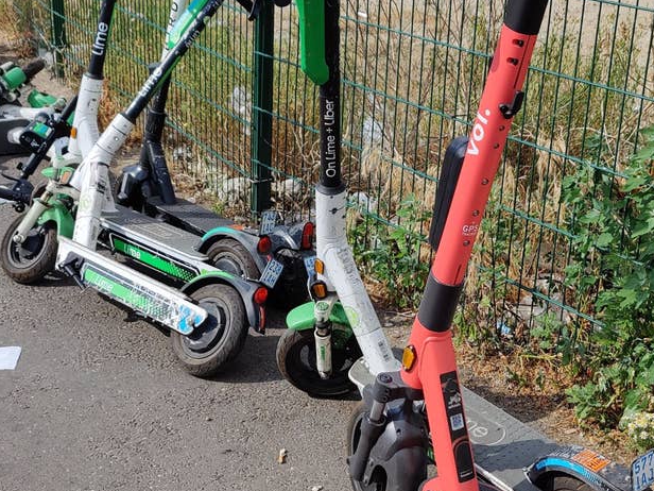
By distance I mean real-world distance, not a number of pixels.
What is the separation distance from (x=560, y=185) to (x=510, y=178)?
891 millimetres

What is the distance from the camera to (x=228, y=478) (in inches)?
146

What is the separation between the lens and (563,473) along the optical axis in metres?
3.06

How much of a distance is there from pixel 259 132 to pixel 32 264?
1.37m

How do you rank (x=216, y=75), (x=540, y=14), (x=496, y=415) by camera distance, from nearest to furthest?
1. (x=540, y=14)
2. (x=496, y=415)
3. (x=216, y=75)

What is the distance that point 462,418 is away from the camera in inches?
119

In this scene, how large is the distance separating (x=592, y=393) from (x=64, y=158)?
2.98 metres

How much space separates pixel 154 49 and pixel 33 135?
118 cm

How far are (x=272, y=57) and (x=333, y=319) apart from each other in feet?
6.17

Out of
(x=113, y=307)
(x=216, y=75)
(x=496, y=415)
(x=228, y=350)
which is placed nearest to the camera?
(x=496, y=415)

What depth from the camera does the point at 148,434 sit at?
3.98 metres

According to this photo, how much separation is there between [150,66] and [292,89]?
4.11 feet

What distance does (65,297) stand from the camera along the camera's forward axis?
5.13 metres

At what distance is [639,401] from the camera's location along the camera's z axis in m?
3.71

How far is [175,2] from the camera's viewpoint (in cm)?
492

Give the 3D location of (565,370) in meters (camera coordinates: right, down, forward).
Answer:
(1.00, 0.52, 4.14)

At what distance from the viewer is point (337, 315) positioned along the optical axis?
3.87 metres

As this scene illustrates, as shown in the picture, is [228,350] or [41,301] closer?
[228,350]

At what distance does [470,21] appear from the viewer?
515 cm

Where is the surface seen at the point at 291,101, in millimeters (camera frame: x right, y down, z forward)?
(-210, -856, 5921)

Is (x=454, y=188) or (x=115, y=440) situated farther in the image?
(x=115, y=440)

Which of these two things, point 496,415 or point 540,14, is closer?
point 540,14

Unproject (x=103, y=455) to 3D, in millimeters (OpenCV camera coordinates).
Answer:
(-860, 808, 3843)
